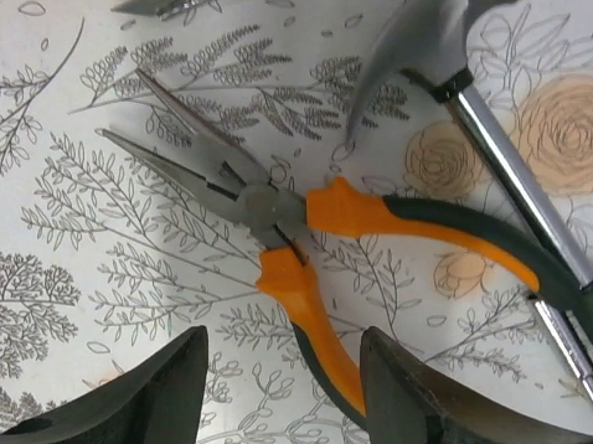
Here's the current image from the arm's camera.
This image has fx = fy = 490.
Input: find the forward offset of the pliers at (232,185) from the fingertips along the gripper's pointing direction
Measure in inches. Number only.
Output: 1.9
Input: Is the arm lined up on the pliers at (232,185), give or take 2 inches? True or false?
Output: true
